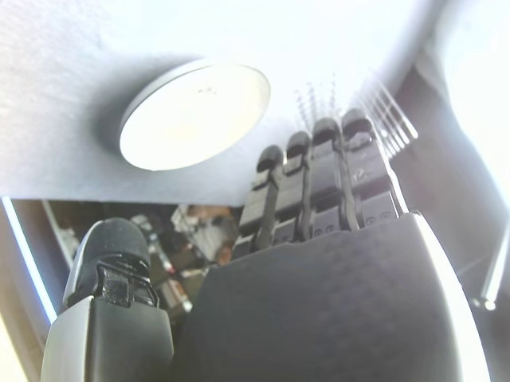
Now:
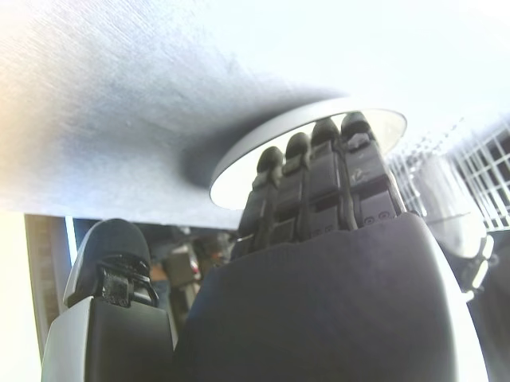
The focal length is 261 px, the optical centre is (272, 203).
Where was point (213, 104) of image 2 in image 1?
[99, 76]
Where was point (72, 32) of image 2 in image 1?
out of view
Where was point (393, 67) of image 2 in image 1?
[239, 30]
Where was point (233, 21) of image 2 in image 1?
[87, 12]
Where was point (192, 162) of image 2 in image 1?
[103, 131]
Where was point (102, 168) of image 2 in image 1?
[24, 143]
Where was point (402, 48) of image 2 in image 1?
[237, 14]
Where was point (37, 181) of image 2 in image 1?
out of view
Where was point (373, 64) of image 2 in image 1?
[220, 30]
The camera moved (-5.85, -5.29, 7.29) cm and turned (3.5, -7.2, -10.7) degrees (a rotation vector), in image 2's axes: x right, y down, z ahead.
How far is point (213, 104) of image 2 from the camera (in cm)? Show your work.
Same point in image 1: (99, 76)
Lens distortion: small
Corrected for the turn = (99, 76) rotated by (-3.5, 7.2, 10.7) degrees = (169, 78)
Disparity in x = 169 - 213 = -44 px
Pixels from centre = 169 - 272 = -103 px
Depth = (focal length * move right - pixels from centre * move ahead) / disparity = (261 * (-5.85) - (-103) * 7.29) / (-44) = (-1526.85 - (-750.87)) / (-44) = -775.98 / (-44) = 17.6 cm
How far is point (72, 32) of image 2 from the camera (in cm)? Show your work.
Same point in image 1: out of view, so can't triangulate
Estimated depth ~ 9.9 cm
